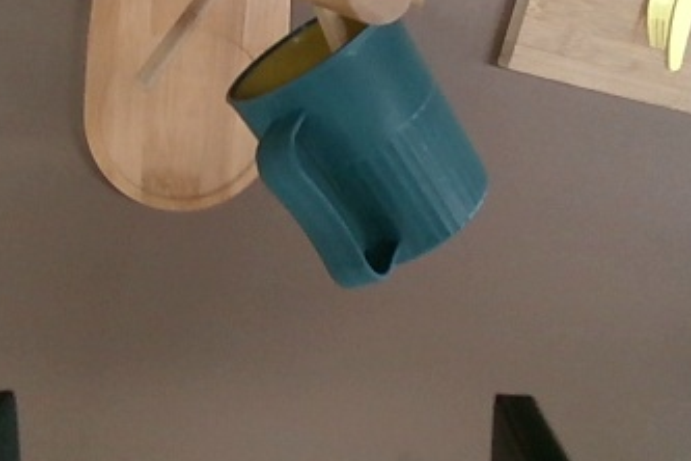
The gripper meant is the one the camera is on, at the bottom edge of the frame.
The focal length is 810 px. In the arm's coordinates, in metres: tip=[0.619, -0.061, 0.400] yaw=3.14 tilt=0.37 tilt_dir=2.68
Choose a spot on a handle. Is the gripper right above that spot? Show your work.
Handle: at (301, 192)
Going straight down, the gripper lands at: (89, 95)
Offset right in the image ≈ 0.059 m
Offset up in the image ≈ 0.004 m
Image right, in the arm's axes = (cos(yaw), sin(yaw)) = (cos(3.14), sin(3.14)) = (-1.000, 0.002)
Image up, in the arm's axes = (-sin(yaw), cos(yaw)) = (-0.002, -1.000)
Move = offset right · image right + offset up · image up = 0.059 · (-1.000, 0.002) + 0.004 · (-0.002, -1.000) = (-0.059, -0.004) m
Target = tip + move = (0.619, -0.061) + (-0.059, -0.004) = (0.560, -0.065) m
Length of the move = √((-0.059)² + (-0.004)²) = 0.059 m
Lined up (within 0.02 m)? 0.059 ≥ 0.02, so no
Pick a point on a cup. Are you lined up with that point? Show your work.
Cup: at (366, 154)
Going straight down, the gripper lands at: (89, 95)
Offset right in the image ≈ 0.085 m
Offset up in the image ≈ 0.016 m, after correcting for the viewing angle (in raw pixels, the point is below the landing spot)
Image right, in the arm's axes = (cos(yaw), sin(yaw)) = (cos(3.14), sin(3.14)) = (-1.000, 0.002)
Image up, in the arm's axes = (-sin(yaw), cos(yaw)) = (-0.002, -1.000)
Move = offset right · image right + offset up · image up = 0.085 · (-1.000, 0.002) + 0.016 · (-0.002, -1.000) = (-0.085, -0.016) m
Target = tip + move = (0.619, -0.061) + (-0.085, -0.016) = (0.534, -0.077) m
Length of the move = √((-0.085)² + (-0.016)²) = 0.086 m
Lined up (within 0.02 m)? 0.086 ≥ 0.02, so no
